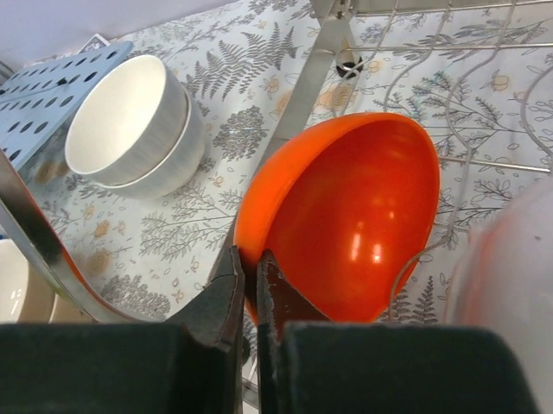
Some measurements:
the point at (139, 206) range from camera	14.8 in
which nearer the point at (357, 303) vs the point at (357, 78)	the point at (357, 303)
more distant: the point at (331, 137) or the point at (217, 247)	the point at (217, 247)
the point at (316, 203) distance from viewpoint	7.2 in
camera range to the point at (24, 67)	26.5 in
